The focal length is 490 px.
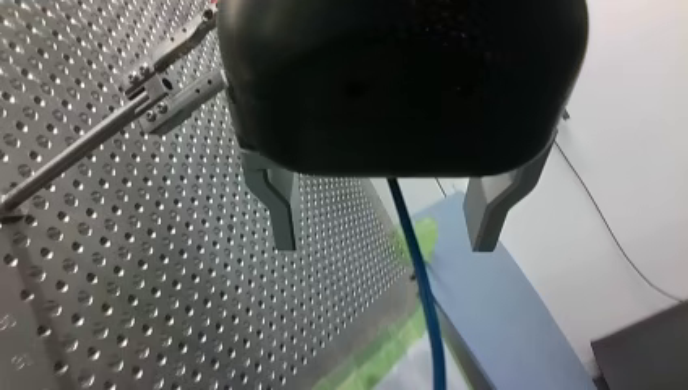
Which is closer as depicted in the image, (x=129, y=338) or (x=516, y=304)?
(x=129, y=338)

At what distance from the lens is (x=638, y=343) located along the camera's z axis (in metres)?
1.288

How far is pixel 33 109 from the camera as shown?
304mm

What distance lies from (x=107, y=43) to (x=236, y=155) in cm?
14.8

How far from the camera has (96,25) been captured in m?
0.399

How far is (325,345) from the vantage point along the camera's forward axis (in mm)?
468

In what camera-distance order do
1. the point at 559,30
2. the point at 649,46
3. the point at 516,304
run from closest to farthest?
1. the point at 559,30
2. the point at 516,304
3. the point at 649,46

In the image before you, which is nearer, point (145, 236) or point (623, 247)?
point (145, 236)

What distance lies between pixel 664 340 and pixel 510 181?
4.478 feet

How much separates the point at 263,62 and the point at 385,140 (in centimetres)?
2.5

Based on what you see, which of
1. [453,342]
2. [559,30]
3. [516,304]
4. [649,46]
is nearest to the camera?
[559,30]

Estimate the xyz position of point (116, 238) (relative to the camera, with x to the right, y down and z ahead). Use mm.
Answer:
(-147, 17, 312)

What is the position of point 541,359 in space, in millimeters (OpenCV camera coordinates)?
(405, 316, 1046)

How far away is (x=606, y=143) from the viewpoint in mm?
1283

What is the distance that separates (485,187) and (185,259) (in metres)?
0.264

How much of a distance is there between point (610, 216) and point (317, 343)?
3.726ft

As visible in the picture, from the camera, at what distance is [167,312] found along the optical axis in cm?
32.0

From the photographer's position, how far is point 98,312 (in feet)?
0.907

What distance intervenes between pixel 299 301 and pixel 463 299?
539 millimetres

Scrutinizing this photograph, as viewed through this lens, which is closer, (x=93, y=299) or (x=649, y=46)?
(x=93, y=299)

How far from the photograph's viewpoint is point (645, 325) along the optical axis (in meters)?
1.323

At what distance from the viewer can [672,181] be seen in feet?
4.135

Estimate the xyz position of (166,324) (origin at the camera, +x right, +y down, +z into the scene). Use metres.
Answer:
(-0.117, 0.072, 0.315)
